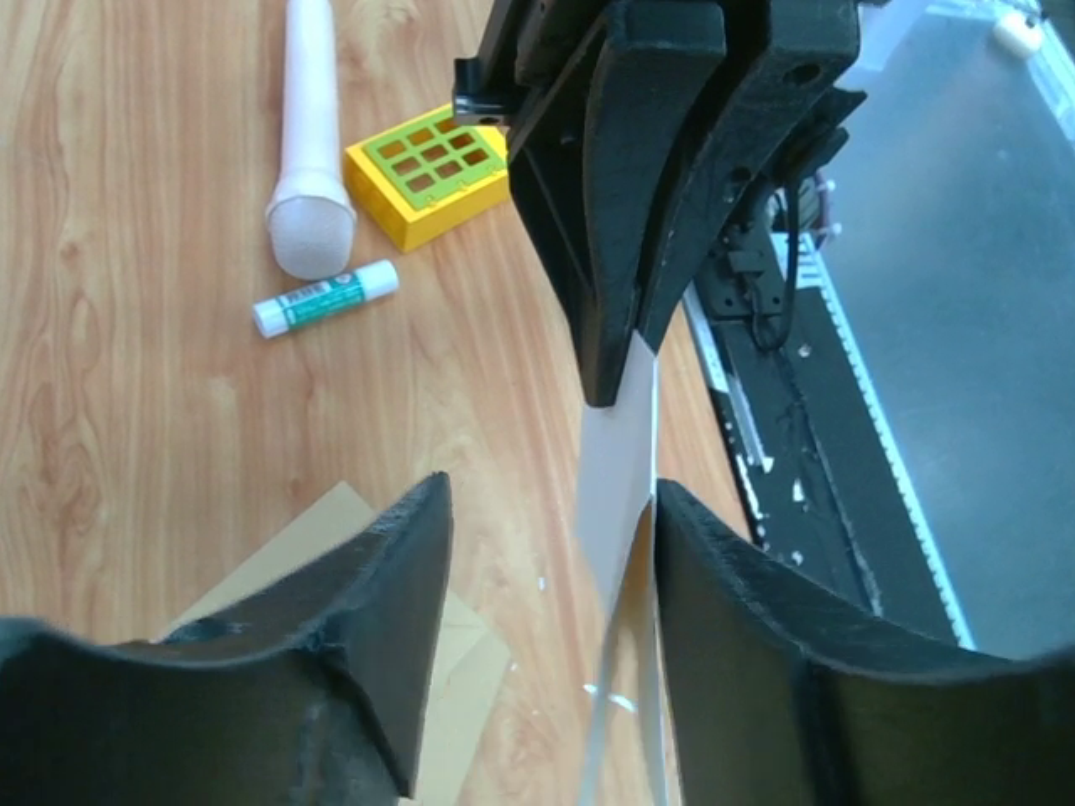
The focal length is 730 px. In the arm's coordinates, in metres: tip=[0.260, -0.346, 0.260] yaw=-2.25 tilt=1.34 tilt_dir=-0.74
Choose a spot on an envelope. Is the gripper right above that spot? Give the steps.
Envelope: at (472, 654)
Where the gripper would land: (435, 647)
Gap right in the image ≈ 0.019 m
Gap up in the image ≈ -0.003 m
Image right, in the arm's axes = (cos(yaw), sin(yaw)) = (cos(-2.25), sin(-2.25)) = (-0.628, -0.778)
Image up, in the arm's axes = (-sin(yaw), cos(yaw)) = (0.778, -0.628)
Move = gap right × image right + gap up × image up = 0.019 × (-0.628, -0.778) + (-0.003) × (0.778, -0.628) = (-0.014, -0.013) m
New position = tip + move = (0.260, -0.346) + (-0.014, -0.013) = (0.246, -0.359) m
Length of the move = √((-0.014)² + (-0.013)²) = 0.019 m
Lined up (within 0.02 m)? 0.019 < 0.02, so yes
